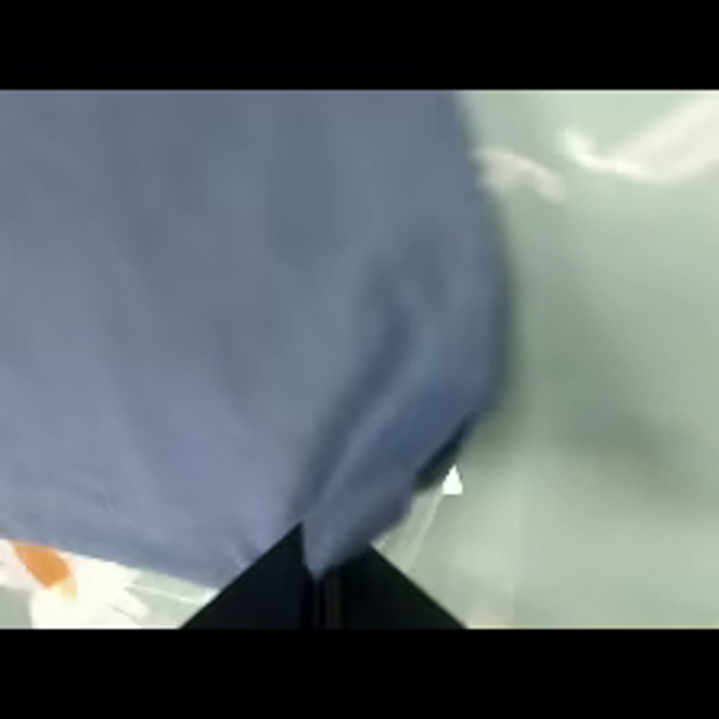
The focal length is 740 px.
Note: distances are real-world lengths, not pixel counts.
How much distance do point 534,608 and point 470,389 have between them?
6.7 cm

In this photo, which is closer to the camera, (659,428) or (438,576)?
(659,428)

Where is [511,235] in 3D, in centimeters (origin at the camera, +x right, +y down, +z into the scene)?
(3.8, -3.1, 13.9)

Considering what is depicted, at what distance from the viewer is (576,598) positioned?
7.21 inches

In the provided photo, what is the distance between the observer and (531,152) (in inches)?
5.10

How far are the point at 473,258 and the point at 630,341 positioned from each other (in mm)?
34

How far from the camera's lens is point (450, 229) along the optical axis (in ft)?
0.477

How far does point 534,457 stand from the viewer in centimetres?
16.6

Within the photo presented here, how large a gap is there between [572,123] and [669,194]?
0.020 metres

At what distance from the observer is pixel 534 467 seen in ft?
0.548

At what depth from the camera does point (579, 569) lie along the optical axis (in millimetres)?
177

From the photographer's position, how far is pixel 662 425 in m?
0.145

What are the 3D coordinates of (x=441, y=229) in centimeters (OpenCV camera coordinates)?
(2.6, -3.4, 14.7)

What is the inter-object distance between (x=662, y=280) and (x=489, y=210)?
3.3 centimetres

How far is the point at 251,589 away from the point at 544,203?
0.300 feet

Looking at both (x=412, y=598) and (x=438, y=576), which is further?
(x=438, y=576)

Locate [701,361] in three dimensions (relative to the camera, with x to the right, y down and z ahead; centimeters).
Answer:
(7.0, -0.7, 13.3)

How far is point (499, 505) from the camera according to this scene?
179mm

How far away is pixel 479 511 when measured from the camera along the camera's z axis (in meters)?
0.184
